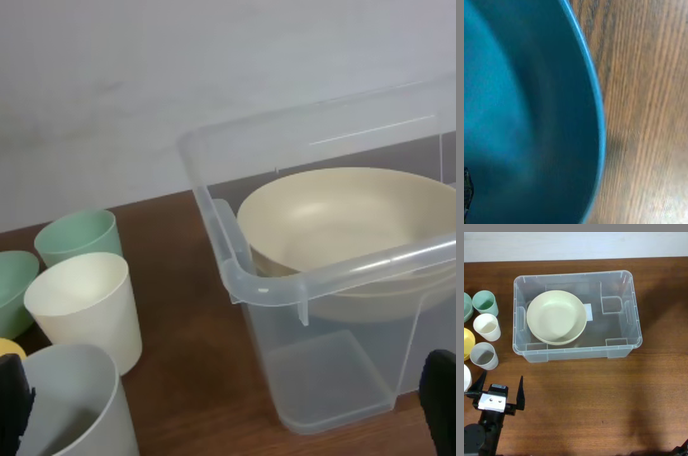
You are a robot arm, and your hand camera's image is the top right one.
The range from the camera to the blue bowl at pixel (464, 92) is 5 in.
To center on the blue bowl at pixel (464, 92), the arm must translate left.
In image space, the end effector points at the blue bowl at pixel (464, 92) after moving up.
